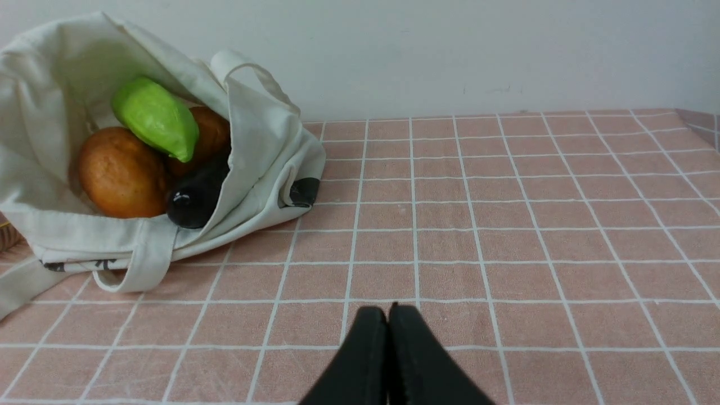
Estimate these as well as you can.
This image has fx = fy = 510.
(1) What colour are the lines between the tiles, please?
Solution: White or pale grey
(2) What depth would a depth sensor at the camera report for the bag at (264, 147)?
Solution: roughly 39.6 cm
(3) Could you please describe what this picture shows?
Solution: An open cloth bag holding a green item, rounded brown items and a shiny dark one lies on a tiled surface, with dark gripper fingers at the bottom edge.
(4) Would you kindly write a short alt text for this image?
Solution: A robot gripper faces a tiled surface with an open bag of produce-like items on the left.
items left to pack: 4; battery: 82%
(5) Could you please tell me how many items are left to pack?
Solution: 4 items
